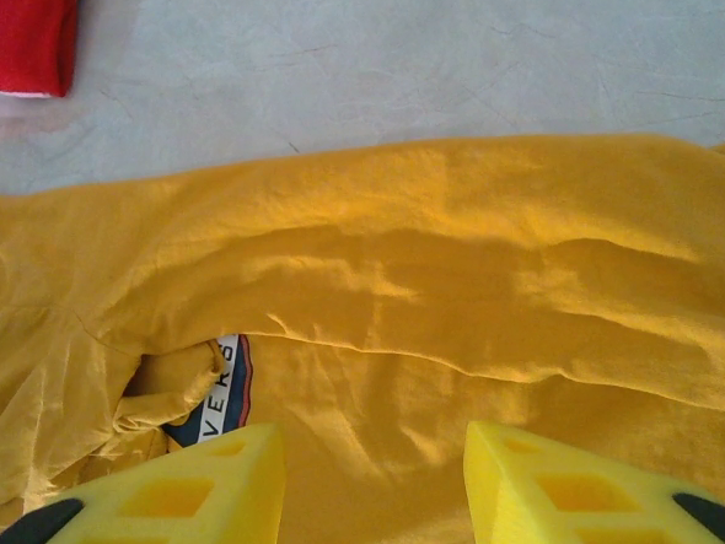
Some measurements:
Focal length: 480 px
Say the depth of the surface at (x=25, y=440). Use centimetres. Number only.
33.7

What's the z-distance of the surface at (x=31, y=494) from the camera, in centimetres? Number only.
29.6

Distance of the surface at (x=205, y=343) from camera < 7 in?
No

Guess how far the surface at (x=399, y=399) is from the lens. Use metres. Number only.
0.223

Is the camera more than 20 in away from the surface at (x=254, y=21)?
No

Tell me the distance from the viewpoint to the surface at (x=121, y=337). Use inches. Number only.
11.8

